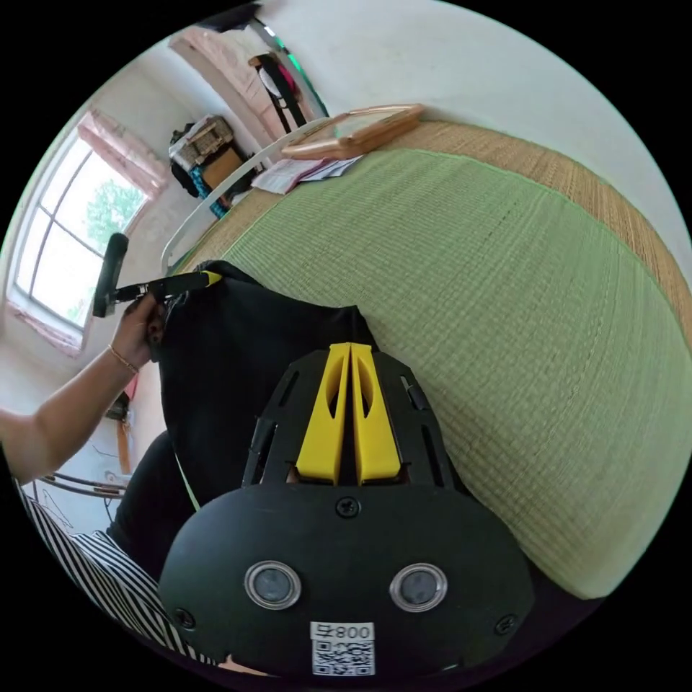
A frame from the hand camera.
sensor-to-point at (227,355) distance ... 25.5 cm
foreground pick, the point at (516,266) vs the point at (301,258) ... The point at (516,266)
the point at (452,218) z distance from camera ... 22.8 cm
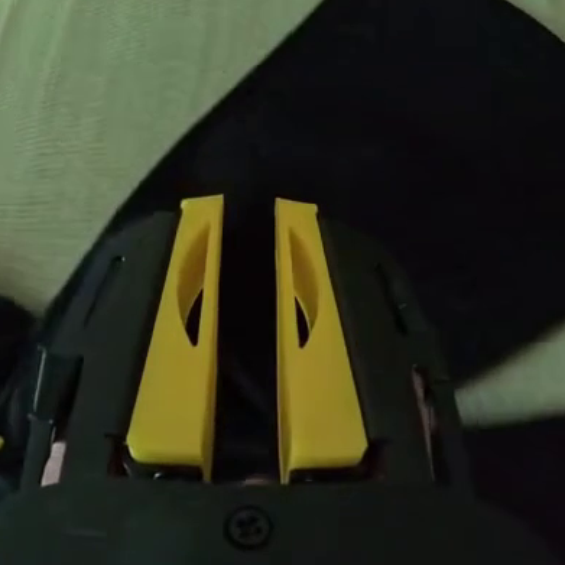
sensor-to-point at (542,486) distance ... 22.4 cm
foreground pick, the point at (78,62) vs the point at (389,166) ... The point at (389,166)
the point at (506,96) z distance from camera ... 24.4 cm
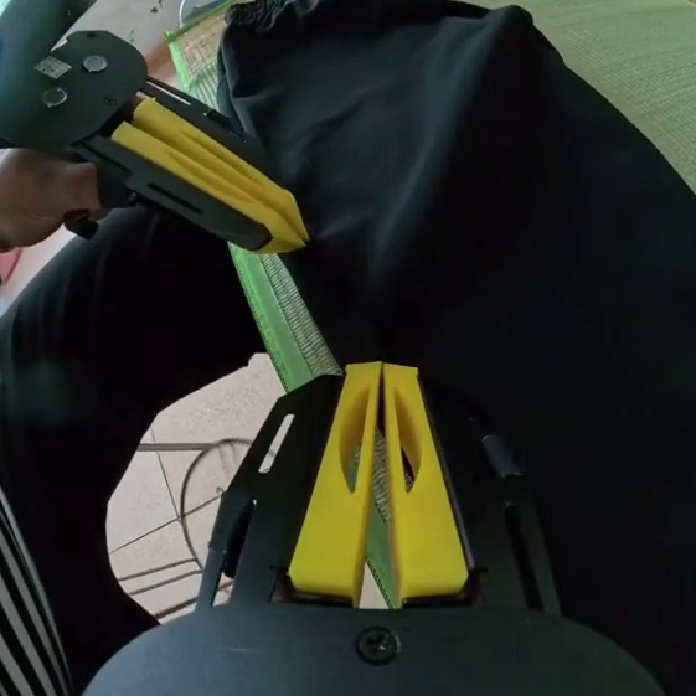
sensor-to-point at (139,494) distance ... 105.4 cm
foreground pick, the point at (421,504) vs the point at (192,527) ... The point at (421,504)
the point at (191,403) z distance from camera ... 104.0 cm
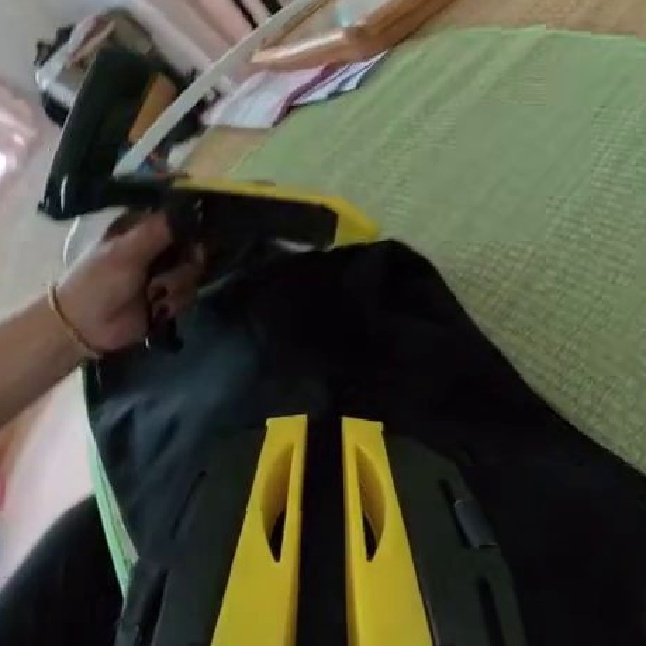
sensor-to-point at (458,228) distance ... 30.7 cm
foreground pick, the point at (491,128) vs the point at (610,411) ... The point at (610,411)
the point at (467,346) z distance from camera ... 22.4 cm
